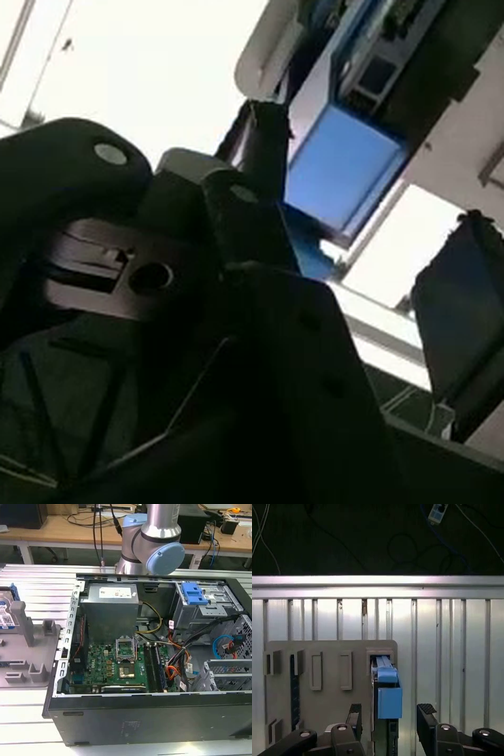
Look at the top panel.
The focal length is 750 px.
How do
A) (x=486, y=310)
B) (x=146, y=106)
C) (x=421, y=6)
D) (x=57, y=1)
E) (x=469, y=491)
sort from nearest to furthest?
1. (x=469, y=491)
2. (x=486, y=310)
3. (x=421, y=6)
4. (x=57, y=1)
5. (x=146, y=106)

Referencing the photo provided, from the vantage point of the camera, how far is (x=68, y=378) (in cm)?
139.1

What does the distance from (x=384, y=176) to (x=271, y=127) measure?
0.125 feet

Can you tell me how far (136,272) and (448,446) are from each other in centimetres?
4.7

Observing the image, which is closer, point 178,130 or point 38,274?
point 38,274

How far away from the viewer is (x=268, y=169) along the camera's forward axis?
0.13 m

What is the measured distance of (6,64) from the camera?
321 millimetres

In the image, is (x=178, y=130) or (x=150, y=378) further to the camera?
(x=178, y=130)

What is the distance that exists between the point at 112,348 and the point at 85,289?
50.51 inches

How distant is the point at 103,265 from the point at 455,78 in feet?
0.30

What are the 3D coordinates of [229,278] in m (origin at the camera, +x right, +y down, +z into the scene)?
(-0.003, 0.003, 0.094)

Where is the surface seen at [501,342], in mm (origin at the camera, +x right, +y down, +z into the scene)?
(41, 15, 121)

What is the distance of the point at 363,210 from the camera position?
0.555 feet

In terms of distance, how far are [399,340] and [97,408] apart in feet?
3.67

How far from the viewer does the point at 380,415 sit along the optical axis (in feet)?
0.26

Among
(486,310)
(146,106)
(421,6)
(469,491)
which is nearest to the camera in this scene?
(469,491)

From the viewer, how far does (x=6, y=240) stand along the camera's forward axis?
0.09 m

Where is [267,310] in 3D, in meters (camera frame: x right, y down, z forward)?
(0.002, 0.007, 0.086)

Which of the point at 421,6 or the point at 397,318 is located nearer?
the point at 421,6

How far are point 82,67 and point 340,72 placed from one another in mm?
181

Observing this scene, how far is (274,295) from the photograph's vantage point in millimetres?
89

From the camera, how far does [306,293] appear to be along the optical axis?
9.2cm

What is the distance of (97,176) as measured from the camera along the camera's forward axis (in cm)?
9.8
